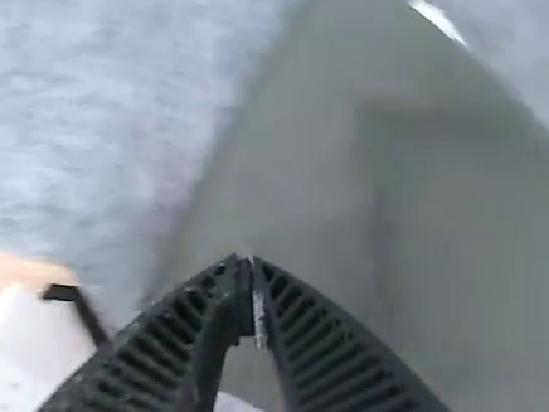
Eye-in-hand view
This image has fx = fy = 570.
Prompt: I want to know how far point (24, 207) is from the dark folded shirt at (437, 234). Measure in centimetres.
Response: 18.4 cm

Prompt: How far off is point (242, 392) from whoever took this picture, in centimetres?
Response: 28.1 cm

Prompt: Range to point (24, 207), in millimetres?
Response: 240 mm

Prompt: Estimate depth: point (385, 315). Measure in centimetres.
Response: 27.4 cm

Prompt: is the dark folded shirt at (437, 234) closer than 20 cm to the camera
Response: No

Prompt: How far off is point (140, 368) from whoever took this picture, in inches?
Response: 3.9 in

